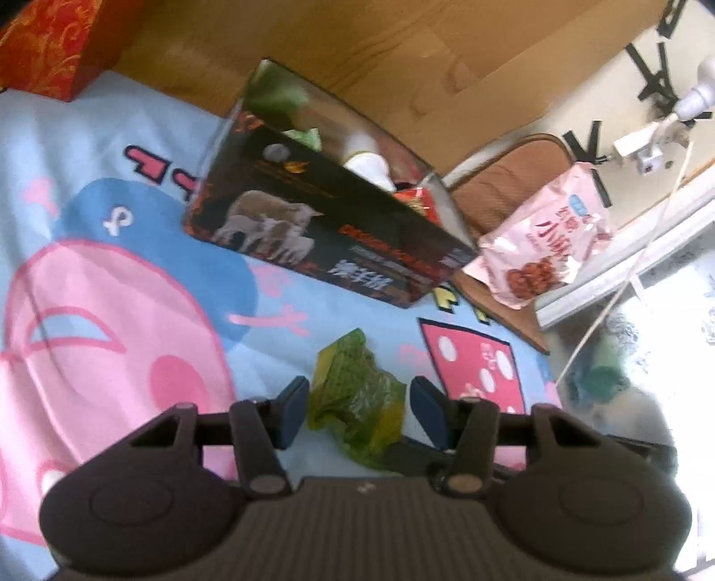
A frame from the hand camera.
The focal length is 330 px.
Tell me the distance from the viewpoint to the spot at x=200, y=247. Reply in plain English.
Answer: Measured from the camera, the spot at x=200, y=247 is 7.0 inches away.
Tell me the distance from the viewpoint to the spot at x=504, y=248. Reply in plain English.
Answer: Measured from the camera, the spot at x=504, y=248 is 16.7 inches away.
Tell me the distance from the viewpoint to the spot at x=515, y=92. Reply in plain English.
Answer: Measured from the camera, the spot at x=515, y=92 is 11.5 inches away.
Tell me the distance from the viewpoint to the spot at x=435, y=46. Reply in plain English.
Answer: Measured from the camera, the spot at x=435, y=46 is 9.9 inches away.
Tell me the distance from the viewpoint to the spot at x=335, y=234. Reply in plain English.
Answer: Measured from the camera, the spot at x=335, y=234 is 7.9 inches away.
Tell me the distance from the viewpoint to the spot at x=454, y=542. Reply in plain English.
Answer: Measured from the camera, the spot at x=454, y=542 is 1.7 inches away.
